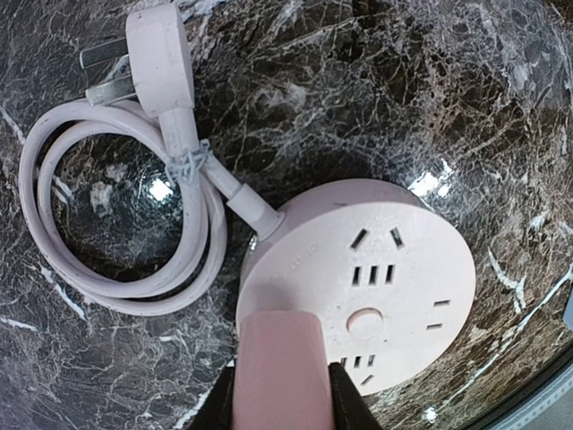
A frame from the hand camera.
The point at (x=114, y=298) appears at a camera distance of 0.13 meters.
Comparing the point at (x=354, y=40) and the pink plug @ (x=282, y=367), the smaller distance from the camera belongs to the pink plug @ (x=282, y=367).
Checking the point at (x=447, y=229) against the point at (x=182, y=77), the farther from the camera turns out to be the point at (x=447, y=229).
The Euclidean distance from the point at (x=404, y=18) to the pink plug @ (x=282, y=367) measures 0.13 meters.
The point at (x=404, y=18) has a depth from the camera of 0.10 meters.
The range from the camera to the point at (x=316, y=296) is 0.11 meters.
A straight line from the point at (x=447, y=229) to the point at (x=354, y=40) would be 0.08 meters long.
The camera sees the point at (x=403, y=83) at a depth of 0.11 meters.
